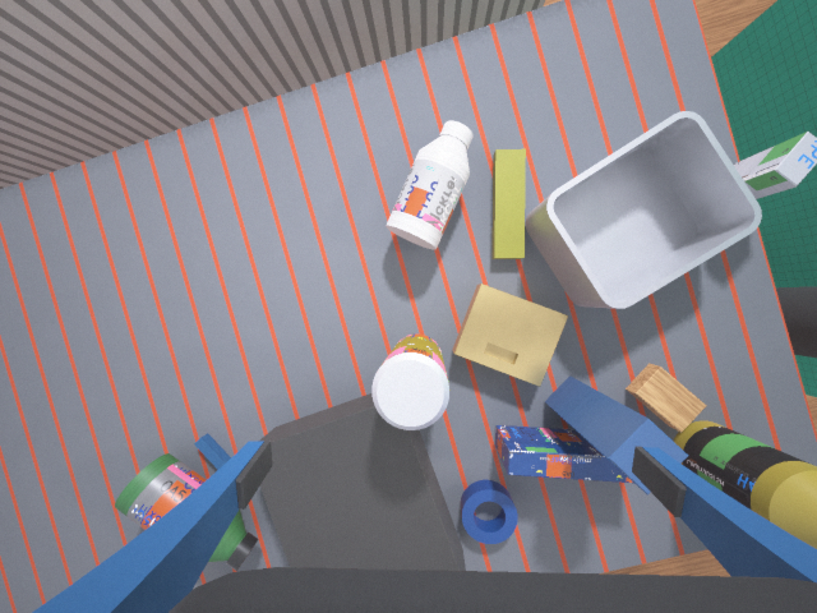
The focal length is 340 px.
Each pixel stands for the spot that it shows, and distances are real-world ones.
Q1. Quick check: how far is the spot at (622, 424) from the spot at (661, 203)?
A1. 23 cm

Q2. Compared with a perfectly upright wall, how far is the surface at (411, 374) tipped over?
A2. 90 degrees

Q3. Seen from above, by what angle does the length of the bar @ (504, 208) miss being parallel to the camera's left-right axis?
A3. 90 degrees

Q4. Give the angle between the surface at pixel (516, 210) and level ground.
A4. 0 degrees

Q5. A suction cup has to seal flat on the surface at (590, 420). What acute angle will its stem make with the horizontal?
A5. 0 degrees

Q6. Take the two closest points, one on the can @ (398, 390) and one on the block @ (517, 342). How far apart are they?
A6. 1 cm

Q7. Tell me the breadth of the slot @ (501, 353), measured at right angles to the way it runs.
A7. 1 cm

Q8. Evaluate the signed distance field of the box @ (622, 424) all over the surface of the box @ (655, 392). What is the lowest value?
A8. 3 cm

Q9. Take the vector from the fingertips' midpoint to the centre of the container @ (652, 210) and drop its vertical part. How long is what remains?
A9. 21 cm

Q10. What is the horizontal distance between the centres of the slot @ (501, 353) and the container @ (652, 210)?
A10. 17 cm

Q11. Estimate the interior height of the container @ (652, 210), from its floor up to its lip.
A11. 6 cm

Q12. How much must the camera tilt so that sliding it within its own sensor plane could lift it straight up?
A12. 86 degrees

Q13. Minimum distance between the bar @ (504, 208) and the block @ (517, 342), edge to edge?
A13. 3 cm

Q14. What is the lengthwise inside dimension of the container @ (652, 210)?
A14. 13 cm

